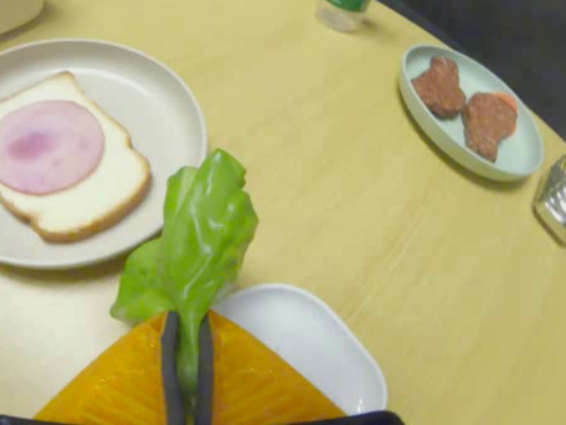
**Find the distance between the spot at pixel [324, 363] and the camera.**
Close to 233 mm.

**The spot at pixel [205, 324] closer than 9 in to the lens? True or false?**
true

